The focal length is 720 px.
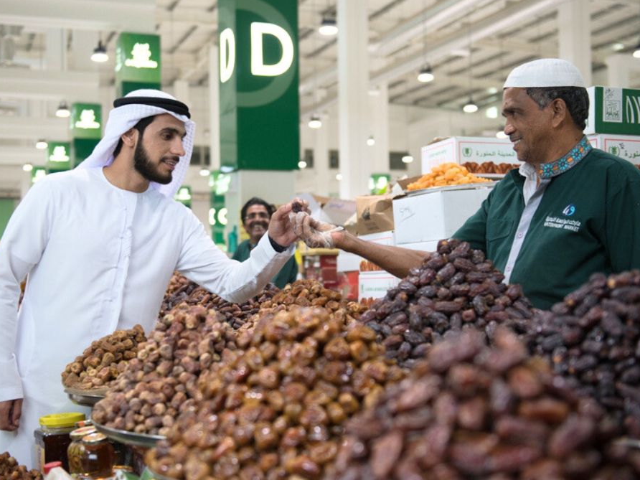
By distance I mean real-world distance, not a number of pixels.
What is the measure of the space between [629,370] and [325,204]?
6477 millimetres

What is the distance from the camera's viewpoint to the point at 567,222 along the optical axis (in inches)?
97.4

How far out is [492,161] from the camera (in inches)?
208

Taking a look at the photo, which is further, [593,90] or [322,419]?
[593,90]

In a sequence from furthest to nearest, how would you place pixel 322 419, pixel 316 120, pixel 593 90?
pixel 316 120 > pixel 593 90 > pixel 322 419

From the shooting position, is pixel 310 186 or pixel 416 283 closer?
pixel 416 283

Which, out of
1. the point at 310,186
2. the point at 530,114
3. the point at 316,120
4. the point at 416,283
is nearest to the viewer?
the point at 416,283

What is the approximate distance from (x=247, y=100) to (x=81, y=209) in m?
4.79

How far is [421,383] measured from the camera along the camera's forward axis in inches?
40.8

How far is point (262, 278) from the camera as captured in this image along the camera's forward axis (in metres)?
3.01

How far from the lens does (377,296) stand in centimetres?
549

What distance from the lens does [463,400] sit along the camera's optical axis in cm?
97

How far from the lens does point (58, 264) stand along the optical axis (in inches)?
112

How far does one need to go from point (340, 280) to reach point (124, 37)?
503 cm

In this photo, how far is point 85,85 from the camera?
14646 millimetres

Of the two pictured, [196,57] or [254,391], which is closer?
[254,391]

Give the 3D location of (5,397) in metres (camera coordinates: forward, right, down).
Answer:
(2.63, -1.16, 0.58)

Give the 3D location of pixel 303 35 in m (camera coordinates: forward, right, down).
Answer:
(19.00, -0.45, -5.40)

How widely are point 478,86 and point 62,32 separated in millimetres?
13452

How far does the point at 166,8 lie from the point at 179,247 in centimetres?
1551

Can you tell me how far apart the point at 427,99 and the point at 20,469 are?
1018 inches

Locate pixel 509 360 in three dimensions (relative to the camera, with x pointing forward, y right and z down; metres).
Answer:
(0.97, 0.25, 0.16)

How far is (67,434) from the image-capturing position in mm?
2214
